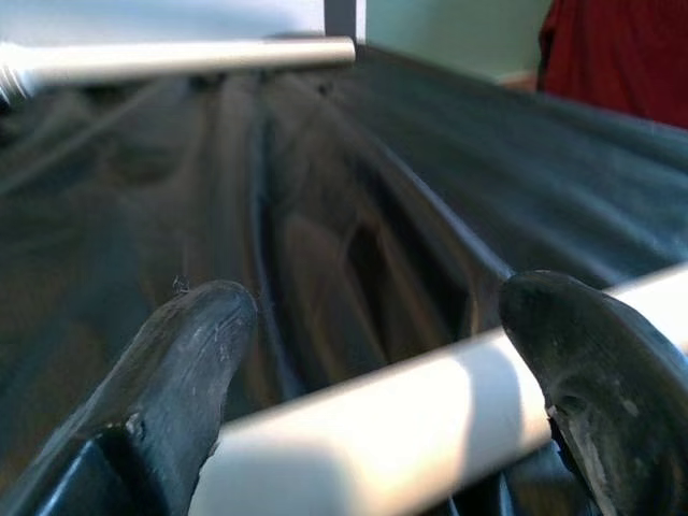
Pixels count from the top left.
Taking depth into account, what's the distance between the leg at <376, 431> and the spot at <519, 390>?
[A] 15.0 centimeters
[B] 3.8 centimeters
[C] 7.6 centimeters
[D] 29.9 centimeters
[B]
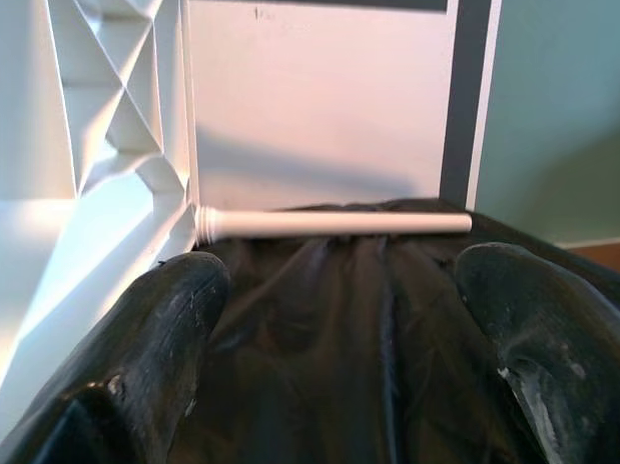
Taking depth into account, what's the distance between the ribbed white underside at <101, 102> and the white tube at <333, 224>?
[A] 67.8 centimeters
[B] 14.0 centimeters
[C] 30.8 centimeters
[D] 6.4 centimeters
[C]
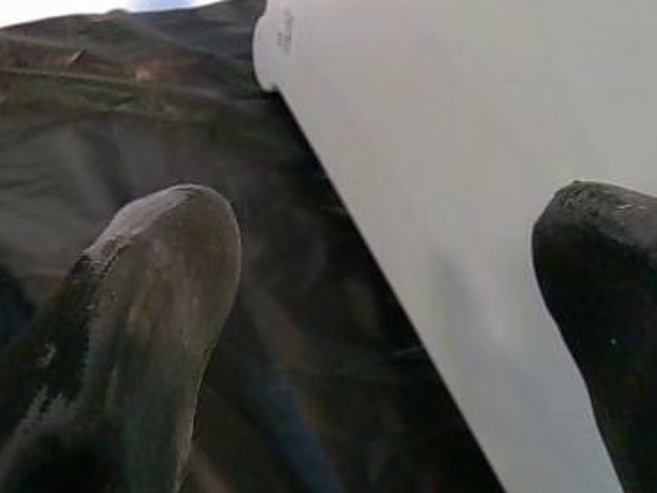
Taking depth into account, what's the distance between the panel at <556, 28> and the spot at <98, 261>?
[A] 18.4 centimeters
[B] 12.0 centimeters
[A]
